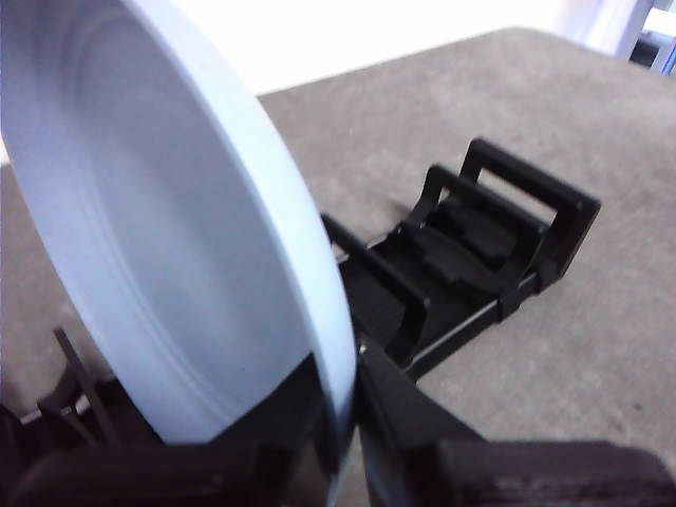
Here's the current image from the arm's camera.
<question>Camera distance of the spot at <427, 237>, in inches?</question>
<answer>15.8 in</answer>
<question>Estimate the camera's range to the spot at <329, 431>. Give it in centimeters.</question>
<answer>10.1 cm</answer>
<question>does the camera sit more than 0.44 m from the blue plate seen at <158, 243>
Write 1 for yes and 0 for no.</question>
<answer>0</answer>
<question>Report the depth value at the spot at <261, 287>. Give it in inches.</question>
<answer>6.0 in</answer>
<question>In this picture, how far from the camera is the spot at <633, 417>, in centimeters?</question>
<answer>31.4 cm</answer>
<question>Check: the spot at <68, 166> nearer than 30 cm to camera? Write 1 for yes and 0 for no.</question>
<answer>1</answer>
